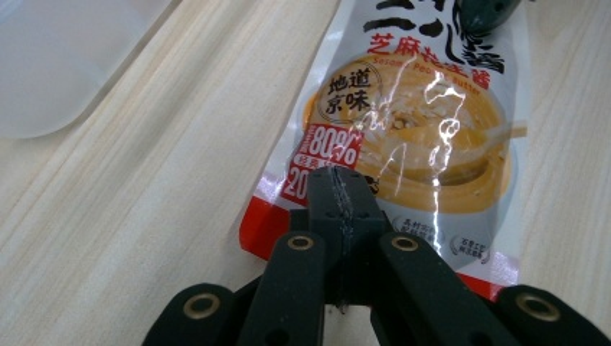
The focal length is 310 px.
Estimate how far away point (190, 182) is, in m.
0.117
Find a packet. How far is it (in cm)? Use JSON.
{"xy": [405, 116], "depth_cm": 10.5}
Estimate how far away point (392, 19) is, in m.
0.117
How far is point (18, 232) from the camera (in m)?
0.108
